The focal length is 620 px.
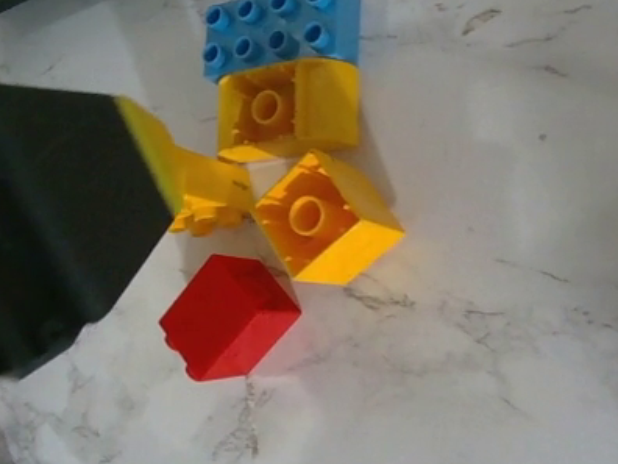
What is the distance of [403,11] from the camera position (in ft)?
0.792

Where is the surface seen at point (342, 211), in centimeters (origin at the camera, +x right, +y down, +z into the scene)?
(1.1, -0.6, 19.9)

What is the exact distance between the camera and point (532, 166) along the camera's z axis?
209mm

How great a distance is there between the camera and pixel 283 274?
0.254m

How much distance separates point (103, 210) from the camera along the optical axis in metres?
0.155

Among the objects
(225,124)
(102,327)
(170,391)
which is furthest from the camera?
(102,327)

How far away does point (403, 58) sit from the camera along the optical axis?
23.9 cm

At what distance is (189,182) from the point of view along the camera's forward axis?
0.762 feet

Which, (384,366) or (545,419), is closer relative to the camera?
(545,419)

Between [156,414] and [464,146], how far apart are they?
180 mm

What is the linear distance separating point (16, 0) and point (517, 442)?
31.6cm

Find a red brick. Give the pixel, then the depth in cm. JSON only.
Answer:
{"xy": [228, 314], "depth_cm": 22.7}

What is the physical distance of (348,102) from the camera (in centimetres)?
23.7

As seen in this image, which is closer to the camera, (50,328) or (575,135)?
(50,328)

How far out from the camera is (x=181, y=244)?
0.932 feet

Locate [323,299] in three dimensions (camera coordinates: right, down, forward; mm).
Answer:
(6, 27, 244)

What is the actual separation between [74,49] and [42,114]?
213mm

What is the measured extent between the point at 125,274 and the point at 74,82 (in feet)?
0.705
